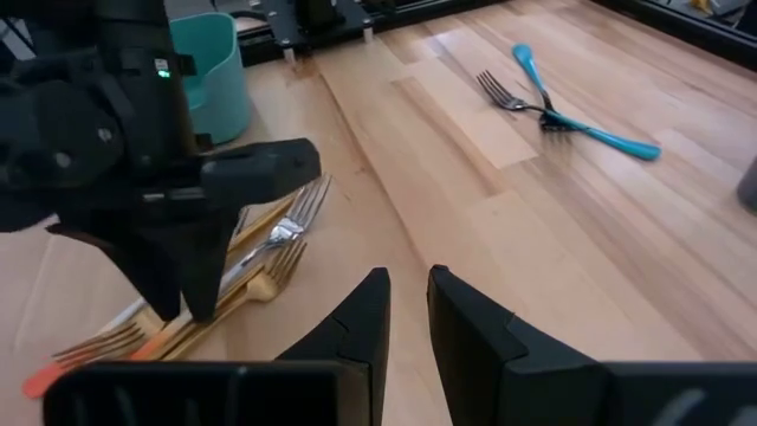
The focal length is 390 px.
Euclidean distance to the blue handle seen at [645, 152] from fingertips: 0.30 m
